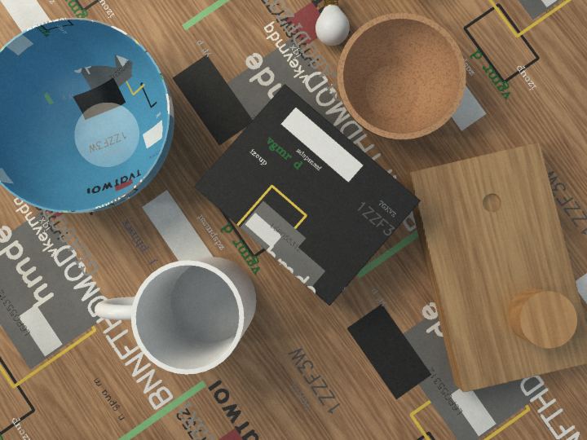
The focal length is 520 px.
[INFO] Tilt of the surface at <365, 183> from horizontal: 0°
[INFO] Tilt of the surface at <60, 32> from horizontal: 83°
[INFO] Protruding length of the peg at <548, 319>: 2.2 cm
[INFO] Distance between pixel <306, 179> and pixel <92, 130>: 18.7 cm
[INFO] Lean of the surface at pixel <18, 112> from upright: 30°
